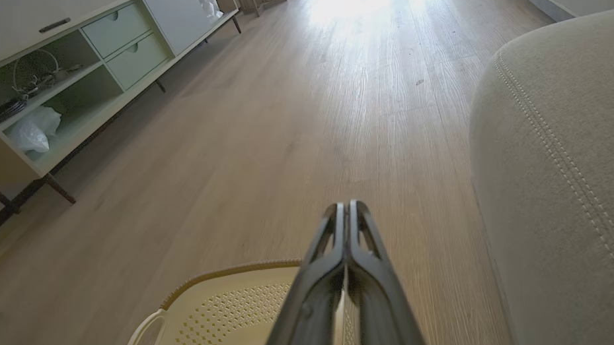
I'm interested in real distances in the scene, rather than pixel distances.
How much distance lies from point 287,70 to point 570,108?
57.29 inches

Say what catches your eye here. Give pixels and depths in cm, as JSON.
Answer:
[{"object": "low cabinet", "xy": [53, 86], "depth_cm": 129.3}]

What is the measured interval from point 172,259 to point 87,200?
2.068 feet

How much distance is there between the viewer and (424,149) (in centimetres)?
81.8

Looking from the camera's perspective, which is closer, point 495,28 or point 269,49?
point 495,28

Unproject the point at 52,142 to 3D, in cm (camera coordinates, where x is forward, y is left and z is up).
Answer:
(129.0, 93.2, 11.1)

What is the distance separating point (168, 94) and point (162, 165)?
2.790 ft

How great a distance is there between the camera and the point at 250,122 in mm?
1299

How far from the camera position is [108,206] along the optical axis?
1.179 meters

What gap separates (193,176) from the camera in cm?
112.8

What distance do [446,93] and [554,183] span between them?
2.685ft

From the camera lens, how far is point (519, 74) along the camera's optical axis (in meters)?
0.345

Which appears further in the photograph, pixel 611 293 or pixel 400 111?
pixel 400 111

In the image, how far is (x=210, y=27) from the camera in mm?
2159

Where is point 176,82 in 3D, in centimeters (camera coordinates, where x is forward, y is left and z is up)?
(211.1, 80.6, 55.8)

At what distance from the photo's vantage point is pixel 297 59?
168.2 cm

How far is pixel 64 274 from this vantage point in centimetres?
97.5

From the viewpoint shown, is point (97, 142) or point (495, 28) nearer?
point (495, 28)
